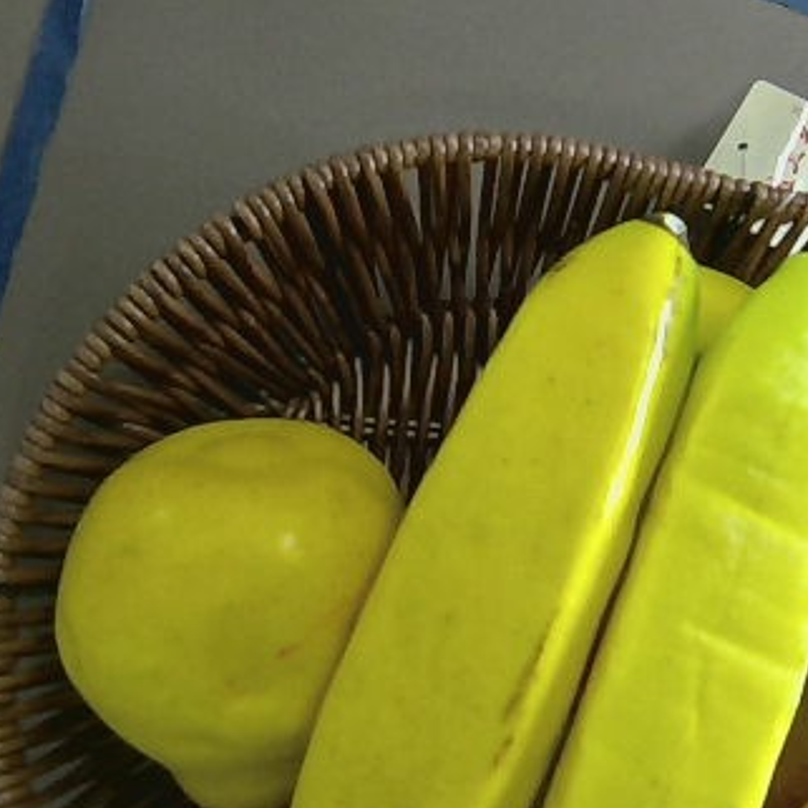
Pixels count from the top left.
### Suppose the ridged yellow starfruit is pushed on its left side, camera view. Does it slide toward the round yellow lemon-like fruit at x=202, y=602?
no

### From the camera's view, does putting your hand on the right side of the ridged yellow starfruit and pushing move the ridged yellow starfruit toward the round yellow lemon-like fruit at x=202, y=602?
yes

